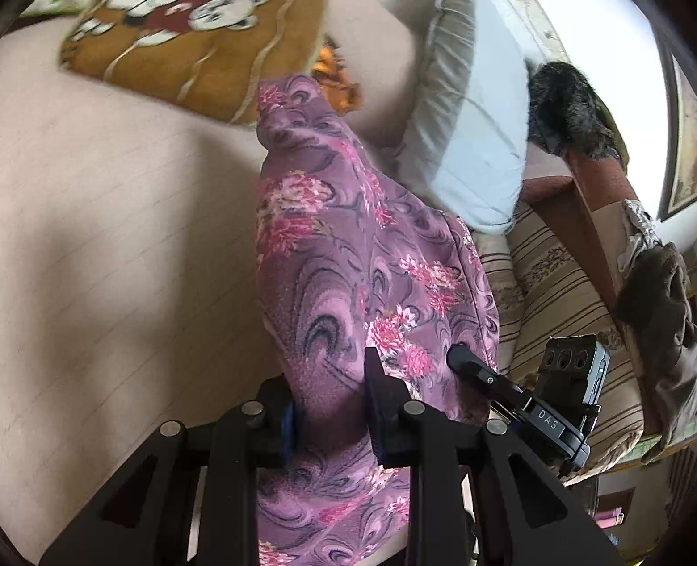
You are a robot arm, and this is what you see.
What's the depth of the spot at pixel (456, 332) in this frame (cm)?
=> It's 19.6 cm away.
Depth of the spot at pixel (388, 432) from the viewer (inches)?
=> It's about 2.9 in away.
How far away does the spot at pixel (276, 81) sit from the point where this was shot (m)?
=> It's 0.154 m away.
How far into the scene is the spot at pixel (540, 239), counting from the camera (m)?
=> About 0.597 m from the camera.
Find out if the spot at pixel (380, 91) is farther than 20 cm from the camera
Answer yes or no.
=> Yes
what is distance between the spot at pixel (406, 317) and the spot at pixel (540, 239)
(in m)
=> Estimated: 0.660 m.
